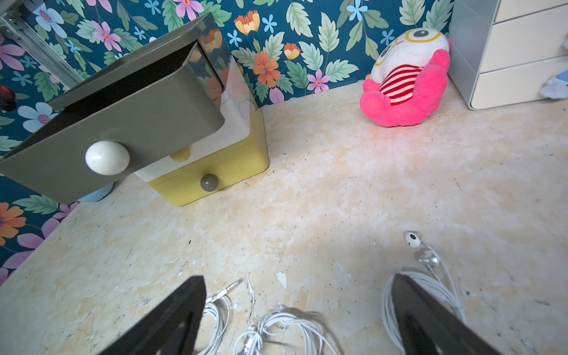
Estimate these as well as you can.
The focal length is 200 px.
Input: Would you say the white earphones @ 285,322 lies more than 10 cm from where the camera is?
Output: Yes
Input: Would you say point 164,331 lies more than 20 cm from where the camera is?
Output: No
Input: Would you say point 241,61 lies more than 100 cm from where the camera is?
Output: No
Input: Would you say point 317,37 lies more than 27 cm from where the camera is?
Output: Yes
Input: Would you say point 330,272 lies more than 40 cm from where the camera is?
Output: No
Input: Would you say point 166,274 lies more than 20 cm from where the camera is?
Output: Yes
